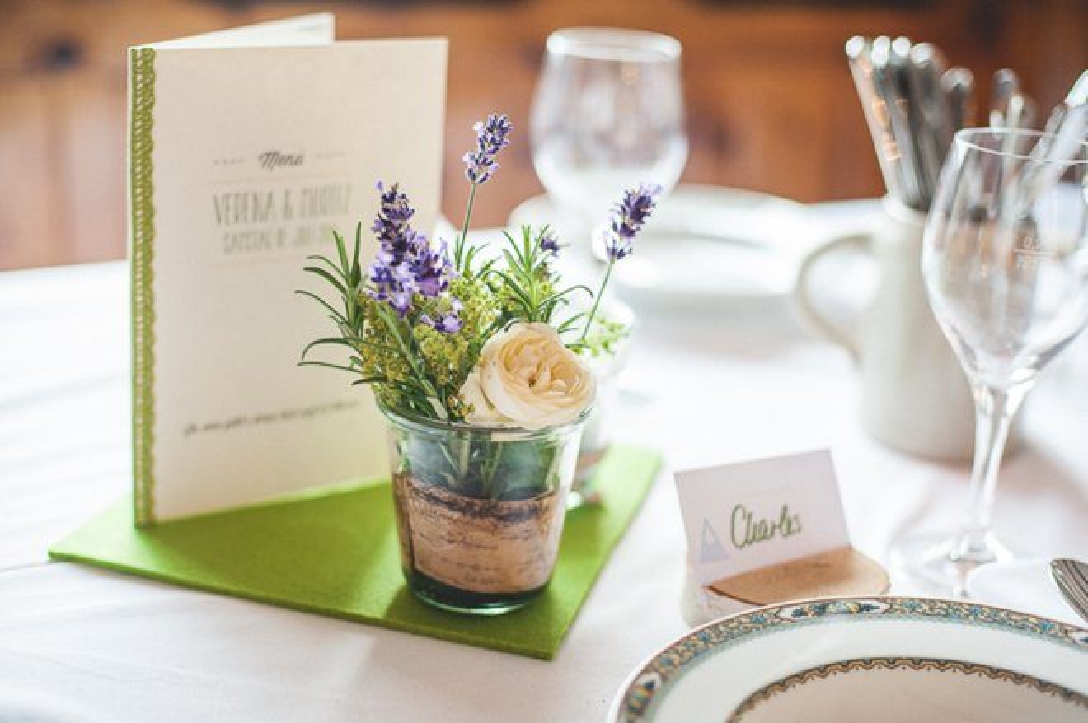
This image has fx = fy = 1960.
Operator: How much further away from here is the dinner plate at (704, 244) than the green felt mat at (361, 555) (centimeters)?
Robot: My estimate is 43.4 centimetres.
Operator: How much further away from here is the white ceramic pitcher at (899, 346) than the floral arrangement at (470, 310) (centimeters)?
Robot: My estimate is 21.9 centimetres.
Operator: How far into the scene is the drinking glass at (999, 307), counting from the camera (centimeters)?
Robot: The drinking glass at (999, 307) sits about 84.9 centimetres away.
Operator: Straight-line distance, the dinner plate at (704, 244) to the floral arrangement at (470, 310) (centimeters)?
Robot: About 54.4 centimetres, straight-line.
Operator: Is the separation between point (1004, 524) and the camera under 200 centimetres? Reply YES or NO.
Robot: YES
